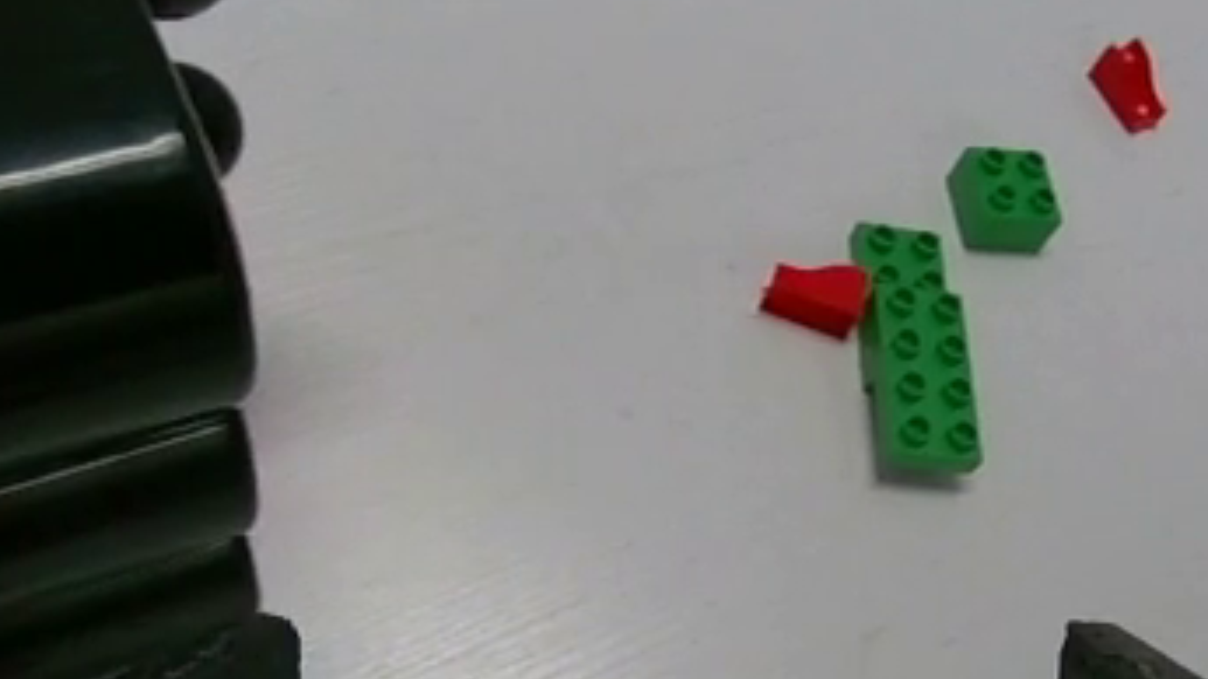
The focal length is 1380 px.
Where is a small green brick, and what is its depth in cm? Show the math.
Pixel: (999, 187)
Edge pixels: (950, 199), (1055, 199)
Size in pixels = 1055 - 950 = 105 px
Actual size ≈ 3.7 cm
Distance = focal length · actual size / size in pixels = 1380 · 3.7 / 105 = 48.6 cm
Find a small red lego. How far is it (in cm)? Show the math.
Pixel: (828, 299)
Edge pixels: (774, 276), (863, 308)
Size in pixels = √((863 - 774)² + (308 - 276)²) = 95 px
Actual size ≈ 3.1 cm
Distance = focal length · actual size / size in pixels = 1380 · 3.1 / 95 = 45.0 cm
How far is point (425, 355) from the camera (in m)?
0.42
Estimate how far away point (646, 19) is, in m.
0.50
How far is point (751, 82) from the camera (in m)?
0.51
